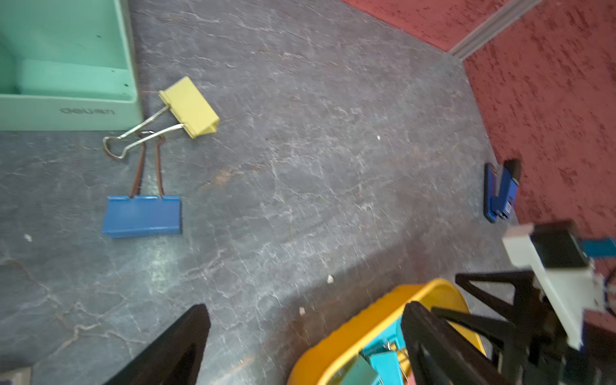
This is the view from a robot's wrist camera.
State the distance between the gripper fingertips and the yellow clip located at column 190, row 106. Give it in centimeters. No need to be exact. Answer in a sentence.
The gap between the jaw tips and the yellow clip located at column 190, row 106 is about 22 cm.
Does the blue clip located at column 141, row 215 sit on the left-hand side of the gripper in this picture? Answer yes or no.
yes
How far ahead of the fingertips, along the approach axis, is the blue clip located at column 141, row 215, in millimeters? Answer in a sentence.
In the pointing direction, the distance still to close between the jaws and the blue clip located at column 141, row 215 is 87 mm.
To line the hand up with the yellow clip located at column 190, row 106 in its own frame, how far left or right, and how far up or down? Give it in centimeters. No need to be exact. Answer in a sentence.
In the tool frame, pointing the fingers straight at the yellow clip located at column 190, row 106 calls for a shift of 12 cm to the left and 6 cm up.
